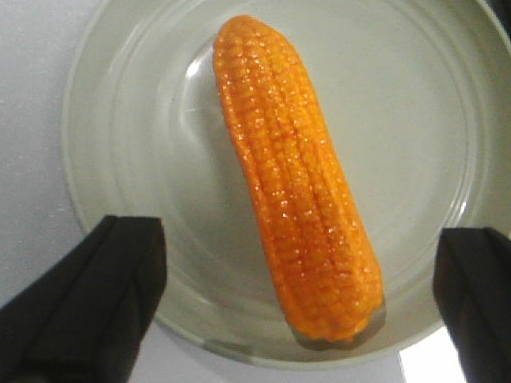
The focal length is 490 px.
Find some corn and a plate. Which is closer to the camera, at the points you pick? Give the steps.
Corn: pixel (323, 266), depth: about 17.7 cm
Plate: pixel (411, 64), depth: about 23.9 cm
Comparison: 17.7 < 23.9
Closer: corn
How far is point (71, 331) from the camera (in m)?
0.07
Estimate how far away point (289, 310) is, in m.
0.18
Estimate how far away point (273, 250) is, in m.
0.18
